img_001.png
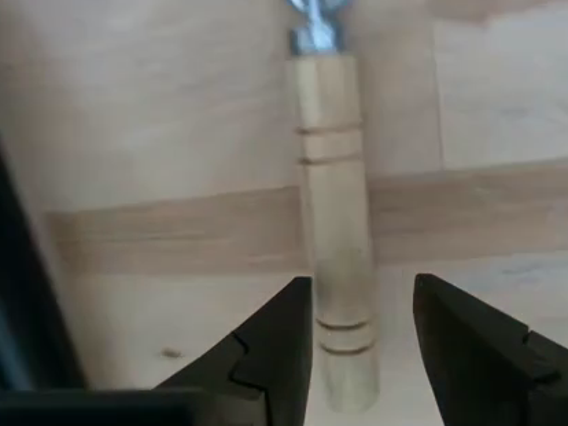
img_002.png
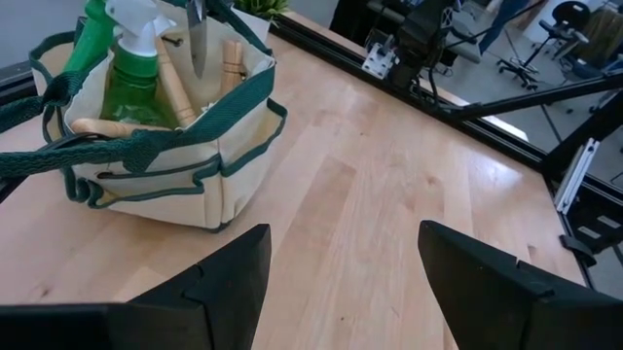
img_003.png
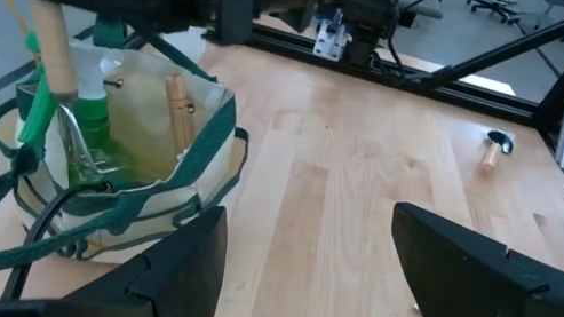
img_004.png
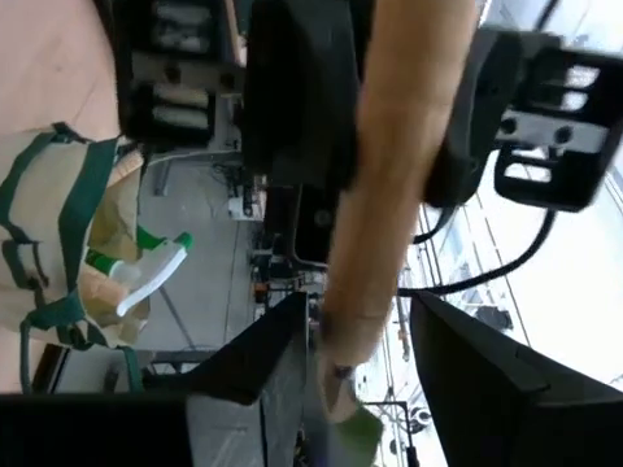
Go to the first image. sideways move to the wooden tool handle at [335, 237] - left: 0.6 centimetres
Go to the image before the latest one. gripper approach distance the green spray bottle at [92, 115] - 18.1 centimetres
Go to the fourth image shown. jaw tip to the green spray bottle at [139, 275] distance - 31.0 centimetres
